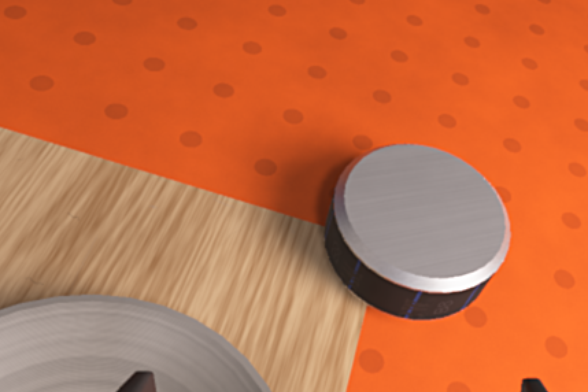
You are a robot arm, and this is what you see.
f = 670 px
Should the TCP slide left or right to align with the can?
(A) left
(B) right
=> (B) right
How far forward along the gripper's pointing direction does the can sit relative to the gripper's fingertips?
(A) 29.0 centimeters
(B) 17.3 centimeters
(C) 48.7 centimeters
(D) 81.8 centimeters
=> (B) 17.3 centimeters
